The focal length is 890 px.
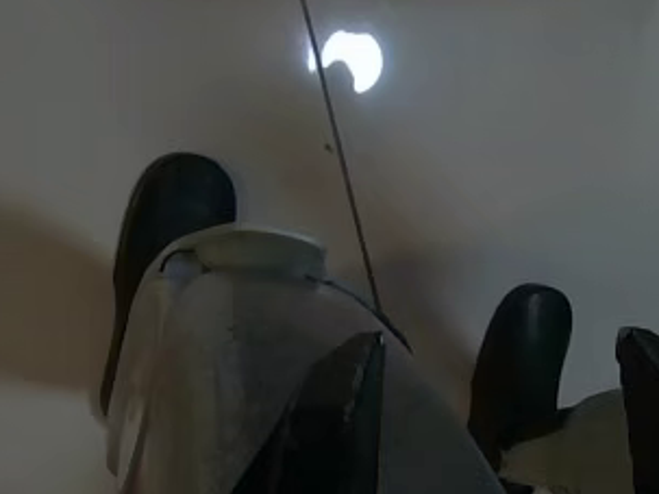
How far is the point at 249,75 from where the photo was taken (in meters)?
0.609

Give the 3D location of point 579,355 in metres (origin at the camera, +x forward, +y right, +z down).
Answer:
(0.709, 0.205, 0.090)

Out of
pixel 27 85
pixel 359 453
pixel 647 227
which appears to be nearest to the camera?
pixel 359 453

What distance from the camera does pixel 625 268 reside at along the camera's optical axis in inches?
27.84

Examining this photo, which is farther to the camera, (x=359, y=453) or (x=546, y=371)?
(x=546, y=371)

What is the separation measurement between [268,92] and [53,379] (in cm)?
23.9

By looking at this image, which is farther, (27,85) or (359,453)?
(27,85)

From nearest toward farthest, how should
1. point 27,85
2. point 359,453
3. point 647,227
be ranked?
1. point 359,453
2. point 27,85
3. point 647,227

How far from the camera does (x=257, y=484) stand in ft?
0.275

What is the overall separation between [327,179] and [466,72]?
0.129 meters

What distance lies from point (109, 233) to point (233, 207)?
8.1 cm

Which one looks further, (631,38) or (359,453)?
(631,38)

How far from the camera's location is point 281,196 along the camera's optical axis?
0.629m

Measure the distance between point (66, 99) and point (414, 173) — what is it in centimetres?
23.7

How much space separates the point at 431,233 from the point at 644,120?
201 mm

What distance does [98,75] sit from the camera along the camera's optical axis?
1.926ft

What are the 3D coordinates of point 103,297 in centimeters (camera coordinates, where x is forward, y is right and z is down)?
(61.4, -14.8, 3.4)

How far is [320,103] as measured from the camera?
2.048 feet

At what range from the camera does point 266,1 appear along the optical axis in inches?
23.75

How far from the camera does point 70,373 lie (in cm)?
61.6

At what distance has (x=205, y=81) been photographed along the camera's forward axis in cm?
60.3

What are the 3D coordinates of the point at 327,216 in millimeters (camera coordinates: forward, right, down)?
(640, 0, -21)
